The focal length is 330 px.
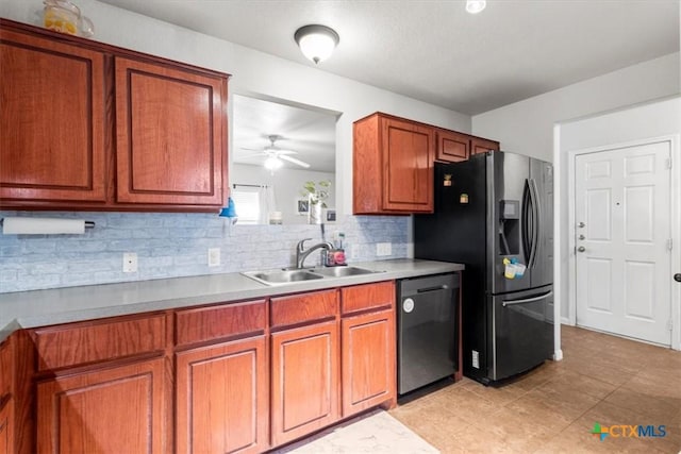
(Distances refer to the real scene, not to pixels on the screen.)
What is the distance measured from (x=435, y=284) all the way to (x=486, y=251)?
0.49 m

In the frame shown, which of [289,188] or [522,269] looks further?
[289,188]

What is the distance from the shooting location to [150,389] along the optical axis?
1.41 meters

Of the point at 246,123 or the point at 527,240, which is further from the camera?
the point at 246,123

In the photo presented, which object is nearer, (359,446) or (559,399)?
(359,446)

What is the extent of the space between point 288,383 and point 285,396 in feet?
0.22

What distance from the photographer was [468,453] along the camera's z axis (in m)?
1.78

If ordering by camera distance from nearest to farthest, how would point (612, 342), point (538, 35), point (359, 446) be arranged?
point (359, 446), point (538, 35), point (612, 342)

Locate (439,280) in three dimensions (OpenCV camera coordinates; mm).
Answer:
(740, 396, 2422)

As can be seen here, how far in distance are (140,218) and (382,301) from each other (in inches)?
61.7

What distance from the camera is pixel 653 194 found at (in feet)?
10.6

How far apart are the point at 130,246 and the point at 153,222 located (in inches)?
7.2

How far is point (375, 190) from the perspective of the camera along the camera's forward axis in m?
2.60

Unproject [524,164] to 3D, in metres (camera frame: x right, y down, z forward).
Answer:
(1.47, -0.50, 2.61)

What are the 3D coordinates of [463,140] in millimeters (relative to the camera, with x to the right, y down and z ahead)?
(1171, -821, 3104)

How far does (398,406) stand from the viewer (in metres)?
2.24

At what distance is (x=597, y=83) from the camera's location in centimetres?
281

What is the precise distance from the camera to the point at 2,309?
127 centimetres

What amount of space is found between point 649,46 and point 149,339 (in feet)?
12.0

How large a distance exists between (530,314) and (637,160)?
84.6 inches

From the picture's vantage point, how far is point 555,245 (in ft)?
9.80

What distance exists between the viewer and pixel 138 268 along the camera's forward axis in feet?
6.25

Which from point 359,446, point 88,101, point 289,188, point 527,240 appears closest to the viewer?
point 88,101
